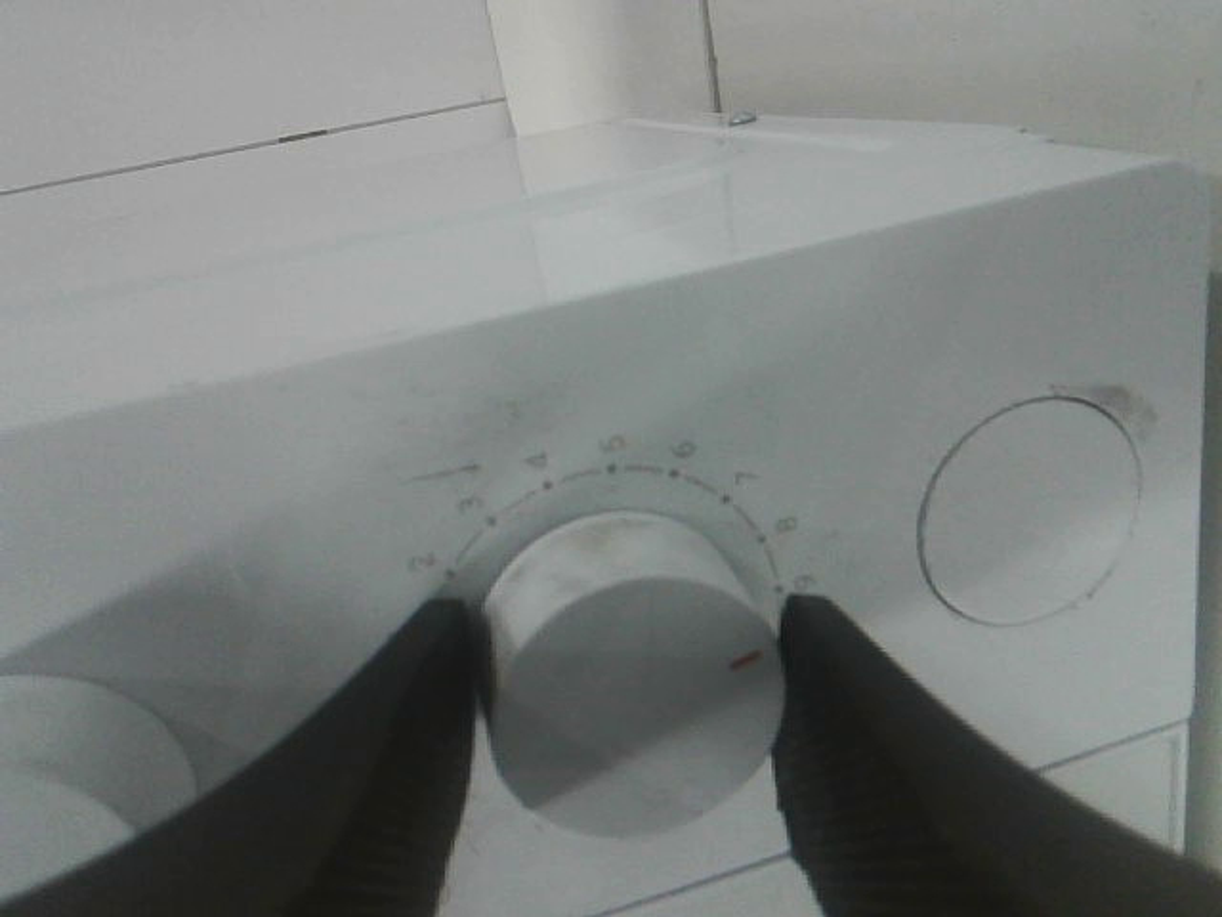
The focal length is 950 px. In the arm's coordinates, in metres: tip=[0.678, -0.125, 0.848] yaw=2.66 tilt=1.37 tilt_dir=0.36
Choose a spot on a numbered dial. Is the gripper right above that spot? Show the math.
Numbered dial: pixel (631, 669)
Where the gripper would land: (613, 669)
Gap right in the image ≈ 0.002 m
Gap up in the image ≈ 0.013 m
Image right, in the arm's axes = (cos(yaw), sin(yaw)) = (cos(2.66), sin(2.66)) = (-0.886, 0.463)
Image up, in the arm's axes = (-sin(yaw), cos(yaw)) = (-0.463, -0.886)
Move = gap right × image right + gap up × image up = 0.002 × (-0.886, 0.463) + 0.013 × (-0.463, -0.886) = (-0.008, -0.011) m
Target = tip + move = (0.678, -0.125) + (-0.008, -0.011) = (0.670, -0.136) m
Distance to move = √((-0.008)² + (-0.011)²) = 0.014 m
Lined up (within 0.02 m)? 0.014 < 0.02, so yes
